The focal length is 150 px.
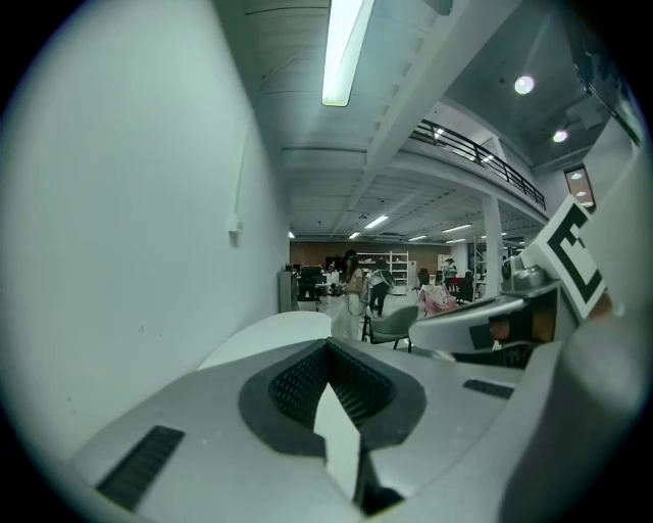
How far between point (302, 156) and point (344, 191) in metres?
1.419

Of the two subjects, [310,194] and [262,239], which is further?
[310,194]

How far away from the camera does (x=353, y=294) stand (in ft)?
7.623

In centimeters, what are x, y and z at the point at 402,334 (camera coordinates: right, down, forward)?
(73.8, 67.9, 130.7)

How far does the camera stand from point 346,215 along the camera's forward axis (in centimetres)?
408.4

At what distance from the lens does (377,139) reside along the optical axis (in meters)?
1.404

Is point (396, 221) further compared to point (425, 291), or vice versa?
point (396, 221)

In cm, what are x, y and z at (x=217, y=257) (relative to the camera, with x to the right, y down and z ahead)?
(-49.0, -2.5, 62.4)

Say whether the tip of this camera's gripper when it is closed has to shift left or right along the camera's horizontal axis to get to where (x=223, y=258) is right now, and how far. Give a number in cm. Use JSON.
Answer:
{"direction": "left", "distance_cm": 50.1}

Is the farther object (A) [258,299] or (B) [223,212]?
(A) [258,299]

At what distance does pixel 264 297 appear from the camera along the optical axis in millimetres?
1302

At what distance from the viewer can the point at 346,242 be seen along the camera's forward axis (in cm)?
515.2

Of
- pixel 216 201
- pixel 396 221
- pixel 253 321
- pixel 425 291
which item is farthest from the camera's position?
pixel 396 221

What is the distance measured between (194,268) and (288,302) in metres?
1.414

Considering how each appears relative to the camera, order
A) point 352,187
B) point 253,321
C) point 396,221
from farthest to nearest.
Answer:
point 396,221, point 352,187, point 253,321

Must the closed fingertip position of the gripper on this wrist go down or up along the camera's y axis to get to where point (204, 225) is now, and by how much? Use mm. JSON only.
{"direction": "up", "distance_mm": 207}

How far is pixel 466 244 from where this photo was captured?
14.512ft

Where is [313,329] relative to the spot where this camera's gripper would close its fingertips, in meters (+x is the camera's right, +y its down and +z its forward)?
(-0.073, 0.329, 0.742)

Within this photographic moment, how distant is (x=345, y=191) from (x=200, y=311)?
123.72 inches

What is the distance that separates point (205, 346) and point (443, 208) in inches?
206.41

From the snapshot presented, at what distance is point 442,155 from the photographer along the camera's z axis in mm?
1708

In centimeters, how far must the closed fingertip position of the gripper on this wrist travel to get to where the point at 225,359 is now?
63.3

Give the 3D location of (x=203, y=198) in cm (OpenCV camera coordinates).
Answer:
(-48.1, -25.7, 49.2)

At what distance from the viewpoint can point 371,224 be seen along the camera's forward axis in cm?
423.3

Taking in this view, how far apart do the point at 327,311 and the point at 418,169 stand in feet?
13.160

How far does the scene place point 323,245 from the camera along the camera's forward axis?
16.860 feet

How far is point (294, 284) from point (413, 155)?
257.4cm
